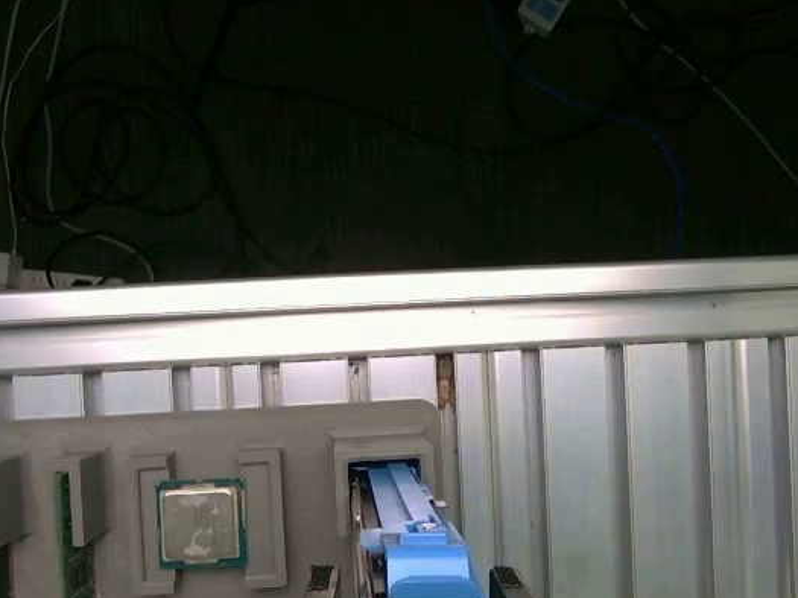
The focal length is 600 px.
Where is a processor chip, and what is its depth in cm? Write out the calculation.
Position in the image: (202, 524)
Edge pixels: (157, 523), (245, 523)
Apparent size = 245 − 157 = 88 px
True size ≈ 3.7 cm
Distance = focal length × true size / apparent size = 600 × 3.7 / 88 = 25.2 cm
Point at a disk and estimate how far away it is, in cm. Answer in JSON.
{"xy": [409, 518], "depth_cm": 15.7}
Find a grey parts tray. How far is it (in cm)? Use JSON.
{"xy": [98, 442], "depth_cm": 25.9}
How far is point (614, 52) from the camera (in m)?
1.118
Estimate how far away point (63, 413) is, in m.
0.266
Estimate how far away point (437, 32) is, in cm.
109.9
